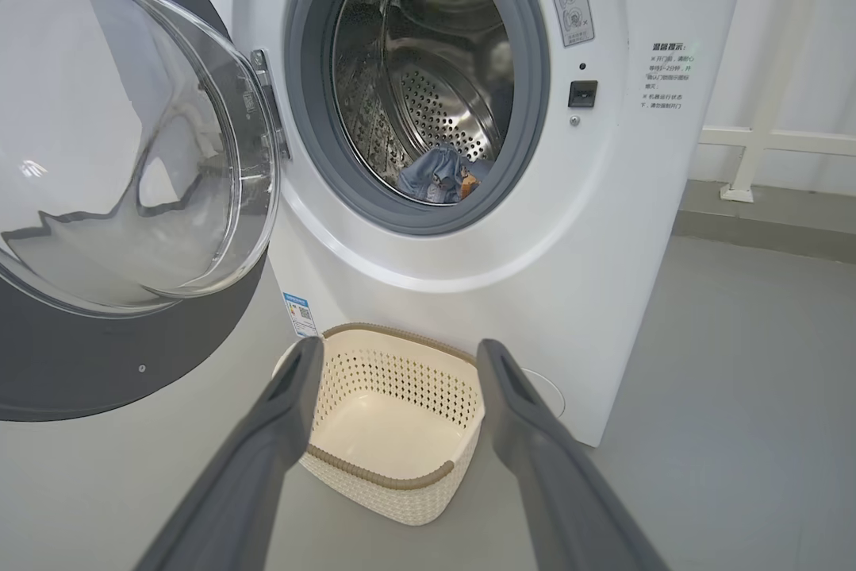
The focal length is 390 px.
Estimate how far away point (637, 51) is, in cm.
28.2
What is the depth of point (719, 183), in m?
1.024
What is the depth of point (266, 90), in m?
0.496
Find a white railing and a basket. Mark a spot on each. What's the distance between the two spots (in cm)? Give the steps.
White railing: pixel (756, 140), depth ≈ 89.4 cm
Basket: pixel (400, 399), depth ≈ 63.3 cm
Offset across the image ≈ 99.9 cm
Depth offset = 89.4 - 63.3 = 26.1 cm
Distance = √(offset across the image² + depth offset²) = √(99.9² + 26.1²) = 103.3 cm
